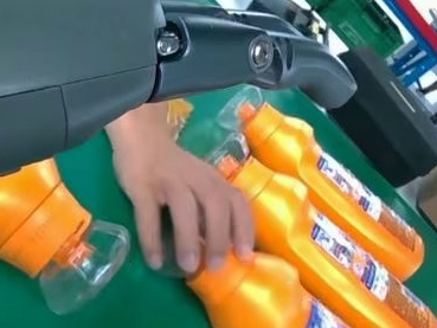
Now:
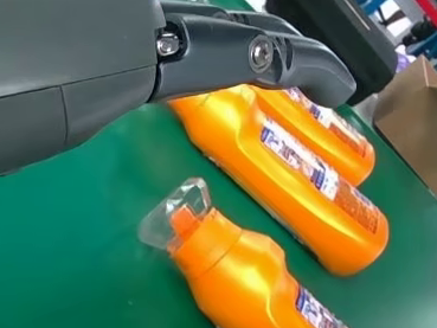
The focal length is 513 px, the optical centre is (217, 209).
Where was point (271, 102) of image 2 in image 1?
[322, 194]
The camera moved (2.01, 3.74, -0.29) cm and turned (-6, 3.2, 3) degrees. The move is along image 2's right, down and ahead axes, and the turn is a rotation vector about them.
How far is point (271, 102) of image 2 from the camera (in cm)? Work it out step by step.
Same point in image 1: (322, 194)
Lens distortion: small
With the camera's turn undone = (322, 194) rotated by (6, -3.2, -3) degrees = (291, 136)
Disparity in y = 136 − 102 = 34 px
Pixels from centre = 136 − 209 = -73 px
Depth = (focal length × move down − pixels from centre × move ahead) ÷ disparity = (513 × 3.74 − (-73) × (-0.29)) ÷ 34 = (1918.62 − 21.17) ÷ 34 = 1897.45 ÷ 34 = 55.8 cm
